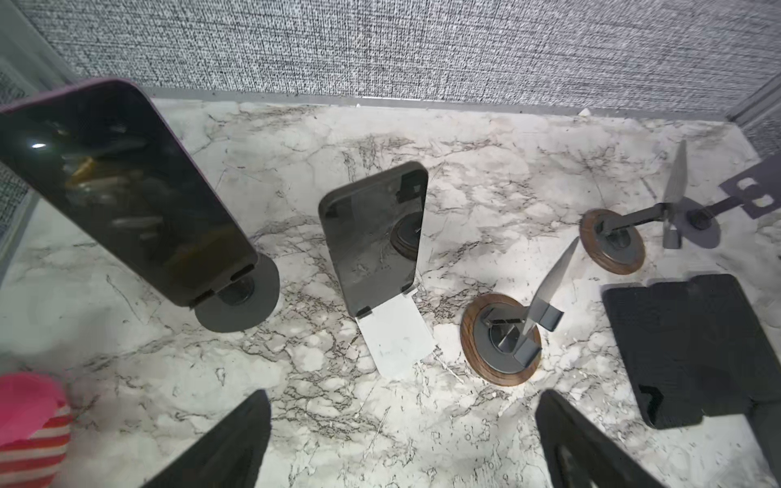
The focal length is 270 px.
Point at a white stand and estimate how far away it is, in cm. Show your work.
Position in the image: (394, 329)
Edges: (368, 348), (425, 323)
Span in pixels = √((425 − 368)² + (348 − 323)²) = 62 px
Actual span ≈ 6.5 cm
Depth = focal length × actual span / span in pixels = 270 × 6.5 / 62 = 28.3 cm
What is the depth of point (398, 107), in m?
0.438
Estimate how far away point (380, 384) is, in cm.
27.7
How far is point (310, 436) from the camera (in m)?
0.252
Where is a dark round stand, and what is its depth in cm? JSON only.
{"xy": [242, 303], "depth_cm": 28.6}
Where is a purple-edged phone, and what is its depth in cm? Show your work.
Position in the image: (90, 144)
Edges: (89, 233), (172, 133)
Span in pixels = √((172 − 89)² + (233 − 133)²) = 130 px
Actual span ≈ 7.6 cm
Depth = focal length × actual span / span in pixels = 270 × 7.6 / 130 = 15.8 cm
